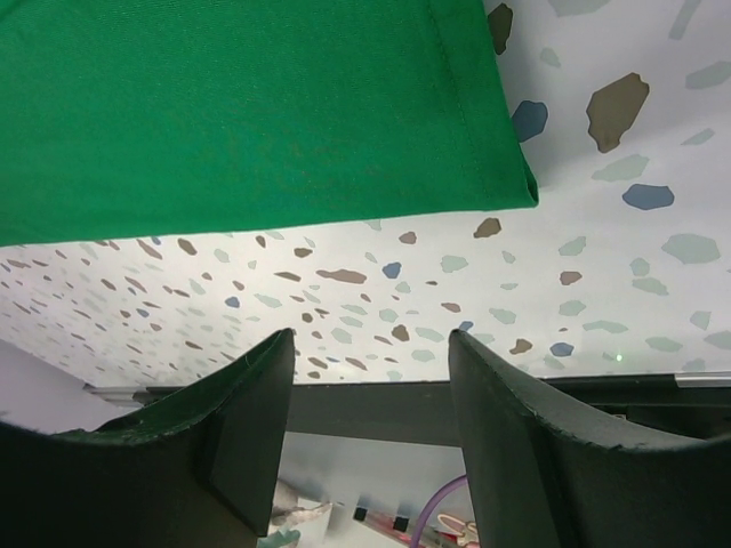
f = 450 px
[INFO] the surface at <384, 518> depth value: 34.9 inches
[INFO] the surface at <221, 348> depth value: 16.7 inches
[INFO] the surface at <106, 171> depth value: 9.4 inches
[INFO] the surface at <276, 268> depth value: 10.7 inches
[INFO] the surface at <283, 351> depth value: 5.0 inches
